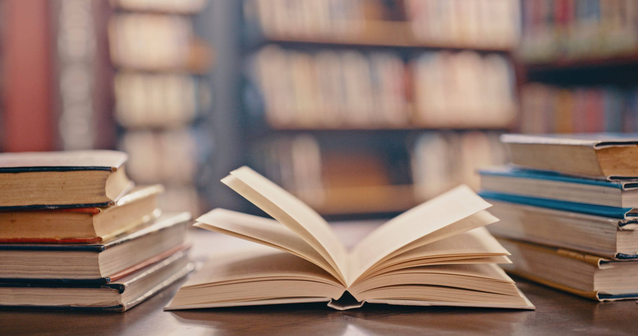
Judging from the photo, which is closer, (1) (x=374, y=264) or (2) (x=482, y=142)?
(1) (x=374, y=264)

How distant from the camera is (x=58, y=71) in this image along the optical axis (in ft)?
8.89

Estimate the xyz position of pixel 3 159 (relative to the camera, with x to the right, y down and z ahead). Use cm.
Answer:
(-40, -1, 59)

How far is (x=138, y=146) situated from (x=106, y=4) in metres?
0.80

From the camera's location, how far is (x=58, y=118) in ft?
9.02

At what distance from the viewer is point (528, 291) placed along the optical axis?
1.87 ft

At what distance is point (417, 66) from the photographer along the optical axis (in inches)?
99.9

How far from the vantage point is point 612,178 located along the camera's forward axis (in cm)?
51

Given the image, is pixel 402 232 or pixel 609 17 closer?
pixel 402 232

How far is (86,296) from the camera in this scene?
51 centimetres

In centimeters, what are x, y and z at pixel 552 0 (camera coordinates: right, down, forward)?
(113, -81, 226)

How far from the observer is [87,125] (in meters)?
2.66

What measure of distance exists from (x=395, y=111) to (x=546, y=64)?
777mm

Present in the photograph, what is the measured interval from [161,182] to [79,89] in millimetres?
705

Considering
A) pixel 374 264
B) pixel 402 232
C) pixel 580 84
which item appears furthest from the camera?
pixel 580 84

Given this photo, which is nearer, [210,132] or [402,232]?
[402,232]

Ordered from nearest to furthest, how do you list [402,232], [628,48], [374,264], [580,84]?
[374,264]
[402,232]
[628,48]
[580,84]

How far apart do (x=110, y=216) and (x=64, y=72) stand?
8.43ft

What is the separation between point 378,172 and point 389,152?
128 millimetres

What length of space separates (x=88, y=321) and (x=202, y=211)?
7.44 feet

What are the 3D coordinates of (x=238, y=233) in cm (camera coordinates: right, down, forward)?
(-9, 7, 51)

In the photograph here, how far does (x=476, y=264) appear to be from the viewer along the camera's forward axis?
0.54 meters

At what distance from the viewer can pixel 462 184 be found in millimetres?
2709
